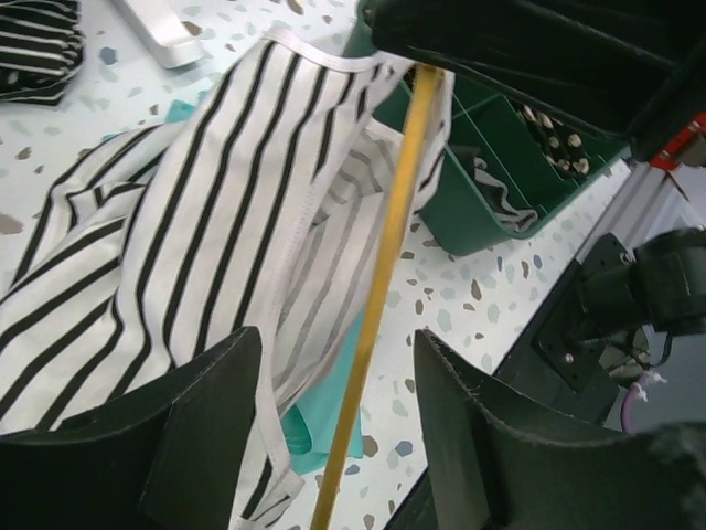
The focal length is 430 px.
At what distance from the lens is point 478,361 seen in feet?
1.28

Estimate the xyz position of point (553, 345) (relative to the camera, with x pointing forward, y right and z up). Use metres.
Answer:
(0.422, 0.191, -0.075)

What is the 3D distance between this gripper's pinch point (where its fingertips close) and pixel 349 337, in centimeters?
16.6

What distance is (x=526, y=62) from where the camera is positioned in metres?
0.12

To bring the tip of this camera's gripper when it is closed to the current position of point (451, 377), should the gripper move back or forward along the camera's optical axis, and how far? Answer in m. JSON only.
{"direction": "back", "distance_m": 0.050}

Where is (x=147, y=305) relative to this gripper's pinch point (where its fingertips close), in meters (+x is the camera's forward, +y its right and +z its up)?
(0.070, -0.100, 0.006)

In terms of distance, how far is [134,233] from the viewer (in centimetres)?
22.7

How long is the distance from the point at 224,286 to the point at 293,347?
5.7 centimetres

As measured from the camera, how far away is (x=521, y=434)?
0.206ft

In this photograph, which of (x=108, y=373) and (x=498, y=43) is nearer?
(x=498, y=43)

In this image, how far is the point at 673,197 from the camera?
60.7 centimetres

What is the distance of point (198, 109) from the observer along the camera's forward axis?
0.831ft

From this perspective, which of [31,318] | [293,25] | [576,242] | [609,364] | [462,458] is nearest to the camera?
[462,458]

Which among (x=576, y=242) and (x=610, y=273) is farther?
(x=576, y=242)

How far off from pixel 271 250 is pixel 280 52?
118 mm

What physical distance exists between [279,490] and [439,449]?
5.93 inches

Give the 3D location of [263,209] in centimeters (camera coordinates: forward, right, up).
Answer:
(25.0, -5.6, 3.4)

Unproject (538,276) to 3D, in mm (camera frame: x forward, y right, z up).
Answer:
(454, 189, -8)

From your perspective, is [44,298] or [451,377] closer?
[451,377]

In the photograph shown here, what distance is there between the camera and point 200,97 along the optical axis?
0.35m

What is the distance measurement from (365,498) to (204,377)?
0.864ft

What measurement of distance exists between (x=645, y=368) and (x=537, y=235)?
0.625 ft

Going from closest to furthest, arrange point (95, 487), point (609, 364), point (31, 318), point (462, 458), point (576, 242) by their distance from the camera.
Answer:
point (95, 487) < point (462, 458) < point (31, 318) < point (609, 364) < point (576, 242)

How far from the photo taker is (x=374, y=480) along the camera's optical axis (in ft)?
1.05

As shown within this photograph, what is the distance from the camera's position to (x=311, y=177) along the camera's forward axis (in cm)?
24.5

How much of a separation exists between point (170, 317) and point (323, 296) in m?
0.09

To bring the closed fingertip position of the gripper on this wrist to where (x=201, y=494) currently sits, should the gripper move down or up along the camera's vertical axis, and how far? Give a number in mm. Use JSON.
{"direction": "down", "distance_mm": 24}
